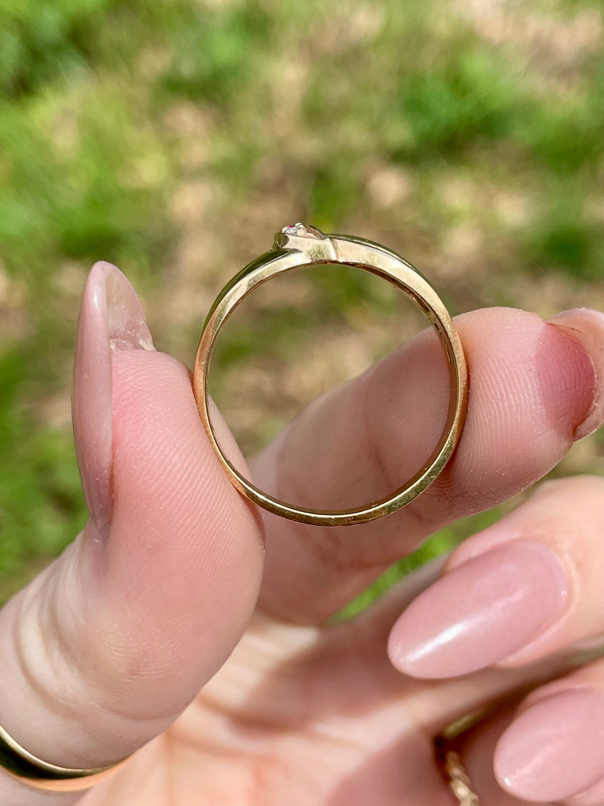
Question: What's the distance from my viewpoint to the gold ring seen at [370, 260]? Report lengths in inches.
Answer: ~3.1 inches.

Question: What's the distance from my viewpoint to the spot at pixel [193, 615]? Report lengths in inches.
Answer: ~3.0 inches.

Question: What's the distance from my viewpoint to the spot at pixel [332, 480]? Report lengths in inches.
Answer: ~3.8 inches.

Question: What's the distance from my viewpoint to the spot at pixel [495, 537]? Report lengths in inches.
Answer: ~3.7 inches.

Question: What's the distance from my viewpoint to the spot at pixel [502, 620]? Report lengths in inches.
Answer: ~3.5 inches.

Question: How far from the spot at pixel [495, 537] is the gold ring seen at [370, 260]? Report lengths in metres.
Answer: ~0.029 metres.

